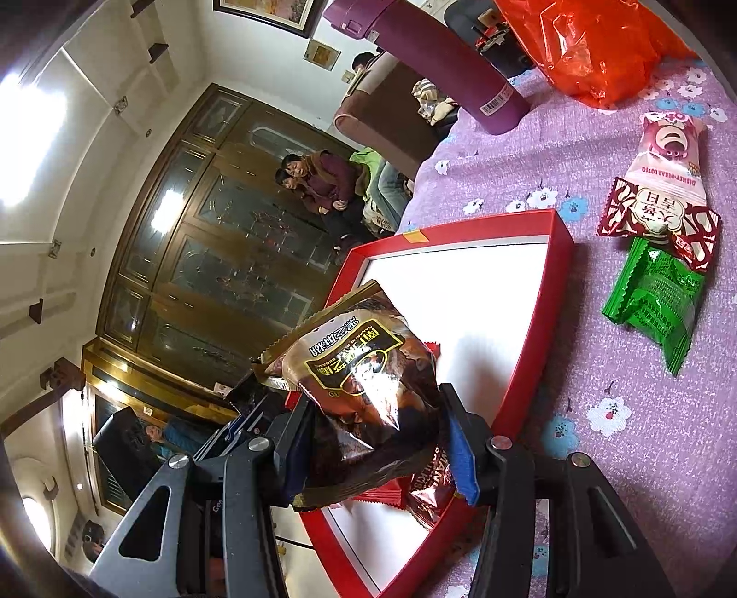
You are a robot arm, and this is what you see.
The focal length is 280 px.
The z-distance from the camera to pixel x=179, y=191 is 2383 millimetres.
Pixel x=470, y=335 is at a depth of 176 millimetres.
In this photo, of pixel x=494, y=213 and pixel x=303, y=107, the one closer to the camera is pixel x=494, y=213.
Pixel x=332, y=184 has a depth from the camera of 2091 millimetres.
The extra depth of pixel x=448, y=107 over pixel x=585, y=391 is 852 millimetres.
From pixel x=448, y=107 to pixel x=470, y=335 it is 1237 millimetres.
